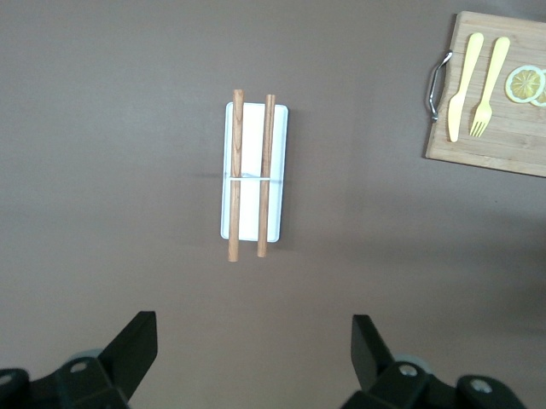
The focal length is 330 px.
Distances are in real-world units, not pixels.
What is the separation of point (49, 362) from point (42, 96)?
50.8 cm

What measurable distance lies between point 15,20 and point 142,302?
0.534 m

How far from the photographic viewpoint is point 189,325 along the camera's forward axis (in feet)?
2.078

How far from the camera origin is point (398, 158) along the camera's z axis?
0.581 meters

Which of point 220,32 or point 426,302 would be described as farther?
point 426,302

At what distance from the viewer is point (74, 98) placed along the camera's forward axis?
573mm

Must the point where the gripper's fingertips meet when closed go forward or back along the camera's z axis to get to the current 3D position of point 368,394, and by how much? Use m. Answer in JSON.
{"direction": "back", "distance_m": 0.077}

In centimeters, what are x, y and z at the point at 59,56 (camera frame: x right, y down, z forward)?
(-37.2, -26.0, 56.2)

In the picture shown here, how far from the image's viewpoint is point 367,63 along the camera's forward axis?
1.833 feet

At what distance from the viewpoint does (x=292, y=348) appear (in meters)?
0.637

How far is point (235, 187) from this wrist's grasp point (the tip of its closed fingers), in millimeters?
315

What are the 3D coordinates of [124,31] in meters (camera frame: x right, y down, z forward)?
(-0.256, -0.300, 0.555)

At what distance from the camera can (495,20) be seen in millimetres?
541

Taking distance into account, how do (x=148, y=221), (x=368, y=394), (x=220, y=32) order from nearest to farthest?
1. (x=368, y=394)
2. (x=220, y=32)
3. (x=148, y=221)

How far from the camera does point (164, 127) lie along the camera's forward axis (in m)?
0.579

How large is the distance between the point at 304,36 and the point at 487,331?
638mm

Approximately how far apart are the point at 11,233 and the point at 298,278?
54.0cm

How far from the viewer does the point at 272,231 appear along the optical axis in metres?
0.586

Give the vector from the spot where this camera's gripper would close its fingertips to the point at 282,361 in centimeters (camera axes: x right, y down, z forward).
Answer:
(2.4, 23.7, 47.7)

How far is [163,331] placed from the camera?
2.085 ft

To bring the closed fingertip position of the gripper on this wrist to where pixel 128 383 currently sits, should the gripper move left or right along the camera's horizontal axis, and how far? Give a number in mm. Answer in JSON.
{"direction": "left", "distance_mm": 46}

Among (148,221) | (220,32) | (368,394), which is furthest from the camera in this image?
(148,221)

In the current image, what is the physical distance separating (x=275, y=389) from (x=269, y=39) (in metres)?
0.652

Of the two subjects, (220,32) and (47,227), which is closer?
(220,32)

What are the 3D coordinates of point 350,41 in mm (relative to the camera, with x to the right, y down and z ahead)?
(125, -281, 554)

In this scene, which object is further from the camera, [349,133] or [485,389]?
[349,133]

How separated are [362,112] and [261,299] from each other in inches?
15.14
